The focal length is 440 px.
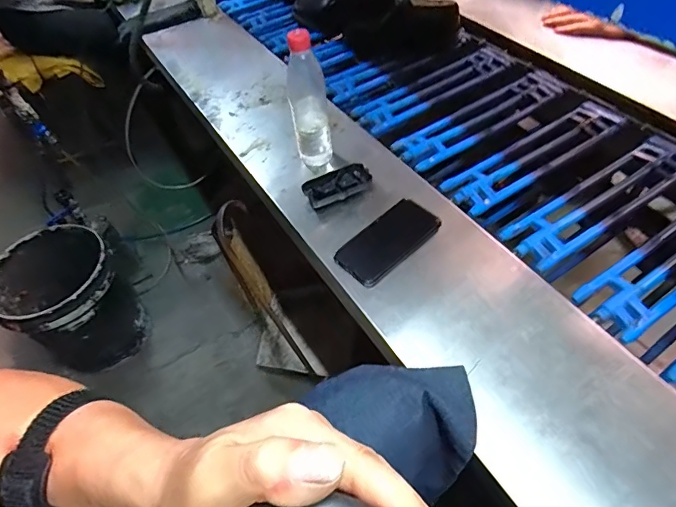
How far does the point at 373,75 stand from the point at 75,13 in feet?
4.277

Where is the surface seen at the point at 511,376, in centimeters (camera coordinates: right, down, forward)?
(20.9, 14.8, 52.5)

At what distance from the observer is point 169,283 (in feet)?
5.288

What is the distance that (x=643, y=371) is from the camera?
1.667ft

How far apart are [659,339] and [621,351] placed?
14.64 inches

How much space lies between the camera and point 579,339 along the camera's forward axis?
1.786ft

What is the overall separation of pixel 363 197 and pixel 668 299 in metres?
0.465

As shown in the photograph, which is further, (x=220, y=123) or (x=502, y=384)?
(x=220, y=123)

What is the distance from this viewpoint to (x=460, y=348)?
0.553m

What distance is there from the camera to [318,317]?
4.582 ft

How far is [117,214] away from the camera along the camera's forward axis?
1719mm

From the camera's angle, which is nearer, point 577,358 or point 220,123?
point 577,358

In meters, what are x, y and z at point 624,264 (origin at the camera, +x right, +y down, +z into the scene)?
(0.432, 0.016, 0.658)

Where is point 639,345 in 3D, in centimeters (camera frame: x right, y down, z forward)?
(54.5, 16.7, 79.0)

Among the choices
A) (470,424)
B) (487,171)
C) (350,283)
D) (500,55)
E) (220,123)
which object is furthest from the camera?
(500,55)

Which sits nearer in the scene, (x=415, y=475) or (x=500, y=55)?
(x=415, y=475)

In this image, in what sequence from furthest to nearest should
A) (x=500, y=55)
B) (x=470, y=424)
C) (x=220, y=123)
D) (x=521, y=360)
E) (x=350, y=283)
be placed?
(x=500, y=55)
(x=220, y=123)
(x=350, y=283)
(x=521, y=360)
(x=470, y=424)

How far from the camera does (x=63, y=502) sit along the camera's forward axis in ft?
0.838

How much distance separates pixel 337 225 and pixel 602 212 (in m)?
0.447

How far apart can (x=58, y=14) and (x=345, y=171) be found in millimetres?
1577

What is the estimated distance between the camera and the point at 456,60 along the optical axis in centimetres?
105.7

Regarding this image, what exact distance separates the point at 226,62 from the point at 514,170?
0.709 metres

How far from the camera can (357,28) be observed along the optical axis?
1165mm
